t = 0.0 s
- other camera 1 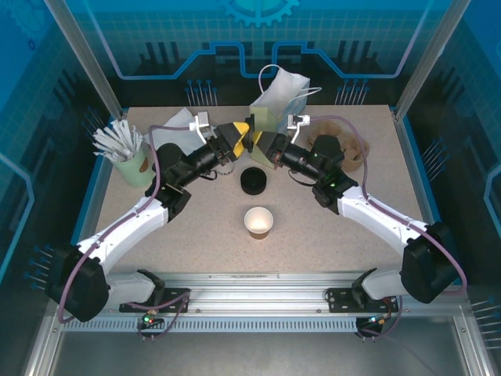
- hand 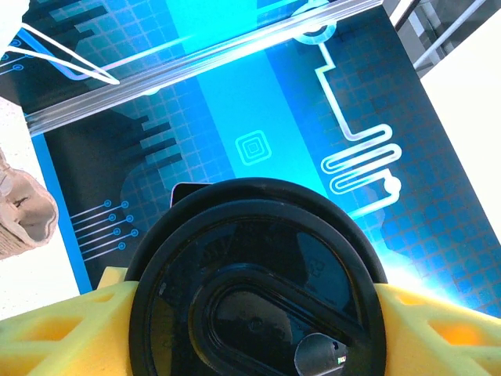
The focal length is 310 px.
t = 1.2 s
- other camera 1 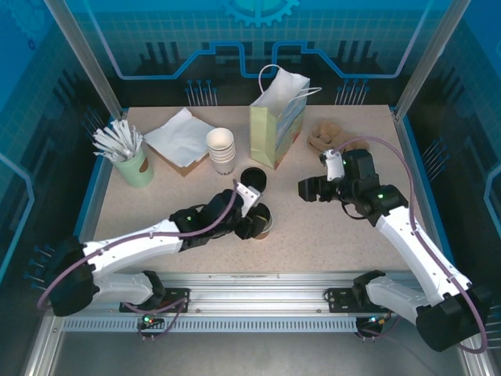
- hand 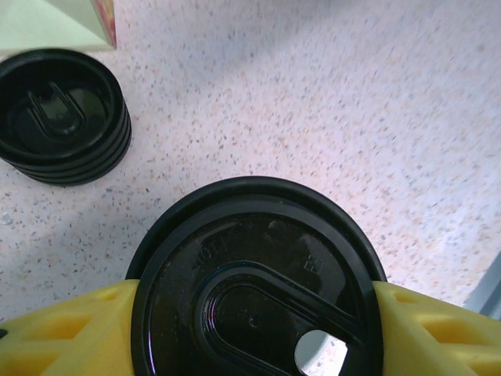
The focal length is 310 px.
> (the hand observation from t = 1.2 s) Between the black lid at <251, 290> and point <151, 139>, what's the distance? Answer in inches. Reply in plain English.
8.0 inches or so.
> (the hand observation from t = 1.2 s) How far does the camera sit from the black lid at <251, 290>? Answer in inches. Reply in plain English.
Around 3.4 inches.
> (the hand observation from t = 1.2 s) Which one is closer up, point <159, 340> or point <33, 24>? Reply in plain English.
Closer: point <159, 340>
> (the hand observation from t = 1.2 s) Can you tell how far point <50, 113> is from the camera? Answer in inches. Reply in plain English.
It's roughly 8.3 inches from the lens.
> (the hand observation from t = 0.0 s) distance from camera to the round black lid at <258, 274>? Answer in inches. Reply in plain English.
The camera is 3.3 inches from the round black lid at <258, 274>.
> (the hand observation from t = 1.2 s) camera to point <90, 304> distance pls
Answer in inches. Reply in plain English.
It's 2.9 inches away.
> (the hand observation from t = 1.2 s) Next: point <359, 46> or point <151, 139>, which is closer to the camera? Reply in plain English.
Point <151, 139> is nearer.
